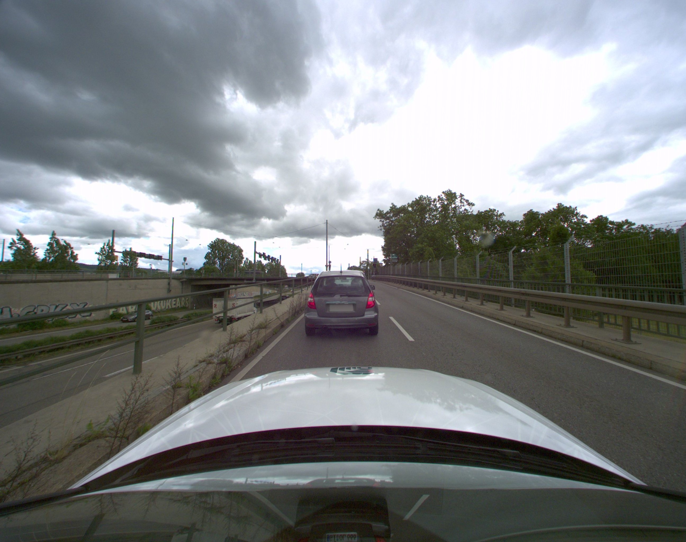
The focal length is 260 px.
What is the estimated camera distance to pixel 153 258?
2741 inches

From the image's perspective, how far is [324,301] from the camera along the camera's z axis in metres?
5.84

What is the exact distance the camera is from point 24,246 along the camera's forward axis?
36552mm

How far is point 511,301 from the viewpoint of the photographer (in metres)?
9.49

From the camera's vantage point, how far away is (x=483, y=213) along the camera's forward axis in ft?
188

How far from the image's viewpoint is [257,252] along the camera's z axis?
56.6 metres

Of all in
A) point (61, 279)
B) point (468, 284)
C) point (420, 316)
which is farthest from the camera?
point (61, 279)

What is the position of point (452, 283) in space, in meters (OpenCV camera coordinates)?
(5.23, 0.70, 12.86)

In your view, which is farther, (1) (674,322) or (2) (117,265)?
(2) (117,265)

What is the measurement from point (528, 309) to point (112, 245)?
6654 centimetres

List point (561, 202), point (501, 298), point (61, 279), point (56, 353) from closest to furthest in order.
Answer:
point (501, 298) < point (56, 353) < point (61, 279) < point (561, 202)

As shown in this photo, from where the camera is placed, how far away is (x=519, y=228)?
215 feet

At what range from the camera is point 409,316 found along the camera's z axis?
862 centimetres

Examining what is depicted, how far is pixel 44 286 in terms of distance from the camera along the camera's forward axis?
95.5ft

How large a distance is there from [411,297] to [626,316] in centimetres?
974

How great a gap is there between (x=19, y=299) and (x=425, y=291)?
1601 inches

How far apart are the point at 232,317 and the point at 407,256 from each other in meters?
24.2

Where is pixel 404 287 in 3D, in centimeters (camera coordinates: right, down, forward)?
(484, 148, 2207)

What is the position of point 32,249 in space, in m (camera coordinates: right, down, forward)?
(-45.28, -2.88, 36.82)

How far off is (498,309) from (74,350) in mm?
26104

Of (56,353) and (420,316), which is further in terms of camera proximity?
(56,353)

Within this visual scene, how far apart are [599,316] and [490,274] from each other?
17.4ft

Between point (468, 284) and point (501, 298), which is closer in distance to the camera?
point (501, 298)
